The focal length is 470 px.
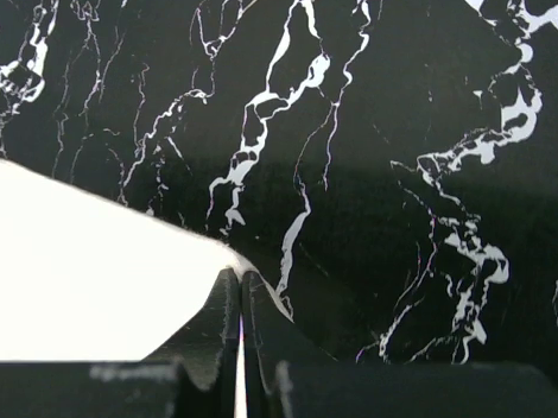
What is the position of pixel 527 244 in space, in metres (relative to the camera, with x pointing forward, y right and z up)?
(0.219, 0.113, -0.016)

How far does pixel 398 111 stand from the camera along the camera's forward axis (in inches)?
9.84

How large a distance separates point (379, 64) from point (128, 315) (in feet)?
0.661

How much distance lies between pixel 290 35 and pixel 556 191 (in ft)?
0.539

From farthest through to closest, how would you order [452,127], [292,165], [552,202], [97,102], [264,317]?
[97,102] > [292,165] > [452,127] > [552,202] > [264,317]

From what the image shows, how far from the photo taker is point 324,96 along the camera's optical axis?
0.868 feet

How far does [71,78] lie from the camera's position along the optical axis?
12.88 inches

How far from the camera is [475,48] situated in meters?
0.245

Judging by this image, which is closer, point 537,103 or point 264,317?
point 264,317

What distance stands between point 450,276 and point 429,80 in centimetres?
10.1

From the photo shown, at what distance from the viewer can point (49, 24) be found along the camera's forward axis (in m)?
0.347

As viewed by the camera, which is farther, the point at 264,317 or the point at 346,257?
the point at 346,257

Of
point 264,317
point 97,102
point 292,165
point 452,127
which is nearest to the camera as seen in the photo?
point 264,317

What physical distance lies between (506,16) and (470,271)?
13.1cm

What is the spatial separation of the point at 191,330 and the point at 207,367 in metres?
0.021

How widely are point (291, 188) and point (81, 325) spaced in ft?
0.514

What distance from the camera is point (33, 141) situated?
32.6 centimetres

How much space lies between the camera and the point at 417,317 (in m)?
0.226

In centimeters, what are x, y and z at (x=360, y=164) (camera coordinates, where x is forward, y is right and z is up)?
(25.0, 4.2, 2.3)

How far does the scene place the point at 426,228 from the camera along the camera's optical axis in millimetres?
233

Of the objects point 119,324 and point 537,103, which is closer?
point 537,103

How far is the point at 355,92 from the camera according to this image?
25.9cm

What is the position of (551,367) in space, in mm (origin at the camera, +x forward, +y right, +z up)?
(205, 117, -68)
